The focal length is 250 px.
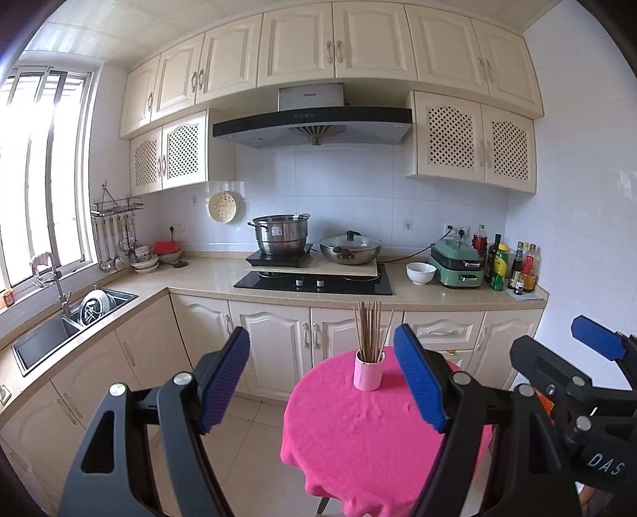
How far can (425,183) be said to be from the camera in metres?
1.346

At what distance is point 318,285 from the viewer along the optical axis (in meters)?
1.143

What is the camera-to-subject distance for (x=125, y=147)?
46.45 inches

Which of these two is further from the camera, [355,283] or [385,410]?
[355,283]

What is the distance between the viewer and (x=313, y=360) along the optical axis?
3.795ft

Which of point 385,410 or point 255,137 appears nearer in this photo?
point 385,410

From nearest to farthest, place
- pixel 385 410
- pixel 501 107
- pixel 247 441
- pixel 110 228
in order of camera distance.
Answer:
pixel 385 410
pixel 501 107
pixel 247 441
pixel 110 228

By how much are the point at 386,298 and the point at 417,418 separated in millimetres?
582

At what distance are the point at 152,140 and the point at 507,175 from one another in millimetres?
2150

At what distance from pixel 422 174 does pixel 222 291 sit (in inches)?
44.04

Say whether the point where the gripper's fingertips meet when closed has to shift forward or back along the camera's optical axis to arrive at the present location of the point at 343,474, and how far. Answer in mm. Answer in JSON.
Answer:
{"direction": "forward", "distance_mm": 252}

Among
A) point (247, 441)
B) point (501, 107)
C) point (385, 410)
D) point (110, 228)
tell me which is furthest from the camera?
point (110, 228)

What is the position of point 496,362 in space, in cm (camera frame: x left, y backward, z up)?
(-96.3, -101.2, -52.8)

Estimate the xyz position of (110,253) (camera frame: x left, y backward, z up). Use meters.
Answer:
(1.412, -1.199, 0.090)

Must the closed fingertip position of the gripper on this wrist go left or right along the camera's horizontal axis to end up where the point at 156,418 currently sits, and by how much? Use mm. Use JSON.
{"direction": "left", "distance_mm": 63}

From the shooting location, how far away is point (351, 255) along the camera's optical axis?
1.129 meters

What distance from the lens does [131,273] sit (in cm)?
135.0

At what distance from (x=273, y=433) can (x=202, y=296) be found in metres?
0.859

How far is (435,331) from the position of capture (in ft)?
3.296

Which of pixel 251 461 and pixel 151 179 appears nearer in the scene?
pixel 251 461

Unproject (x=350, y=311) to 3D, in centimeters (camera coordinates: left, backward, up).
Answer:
(-12.9, -103.6, -19.2)

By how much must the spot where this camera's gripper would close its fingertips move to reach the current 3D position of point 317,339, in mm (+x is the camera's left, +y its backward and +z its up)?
(13, -978, -303)

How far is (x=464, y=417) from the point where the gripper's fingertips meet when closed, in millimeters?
88

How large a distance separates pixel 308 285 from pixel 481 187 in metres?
1.257

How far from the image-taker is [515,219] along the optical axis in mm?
1167

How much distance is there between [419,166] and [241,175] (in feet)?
3.666

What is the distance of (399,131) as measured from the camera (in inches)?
38.11
